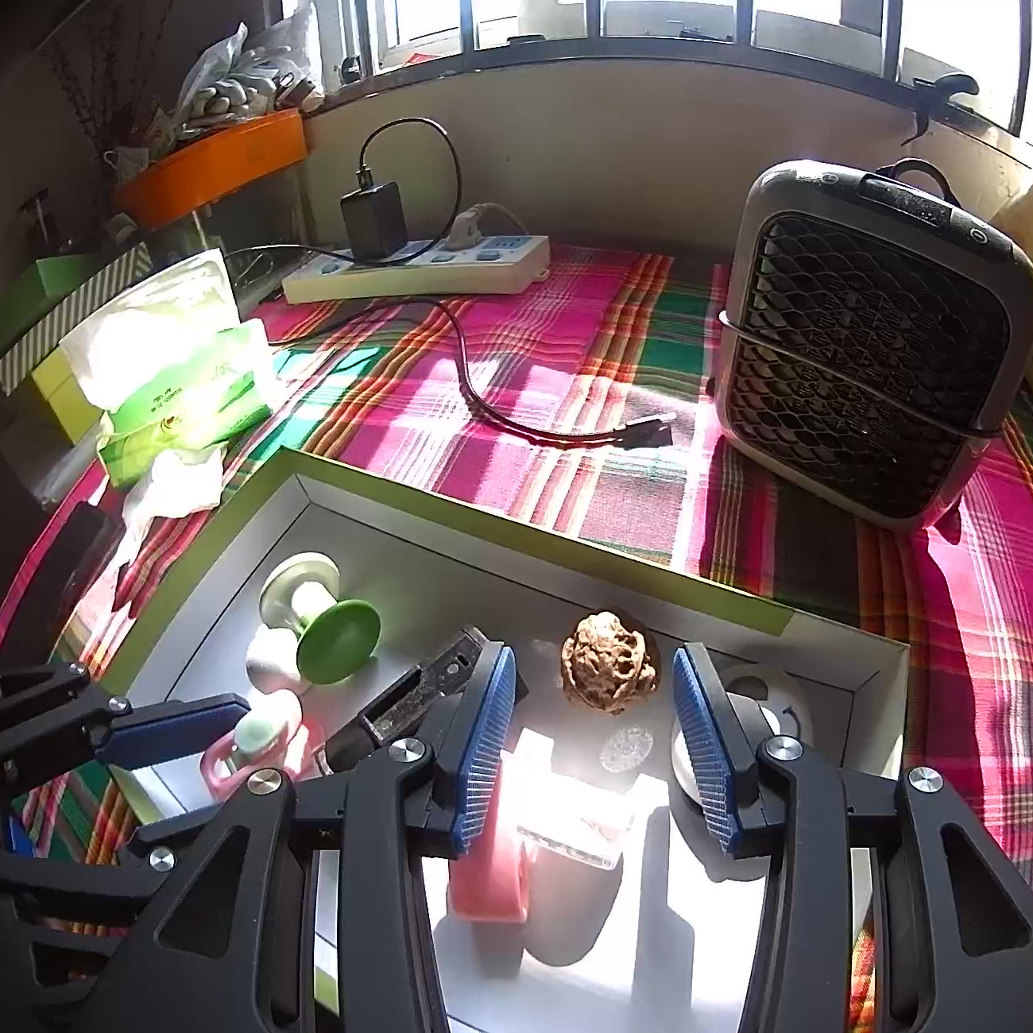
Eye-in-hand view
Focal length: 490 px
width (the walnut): 1 inch
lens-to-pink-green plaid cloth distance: 11 inches
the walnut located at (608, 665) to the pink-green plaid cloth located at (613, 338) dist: 9 inches
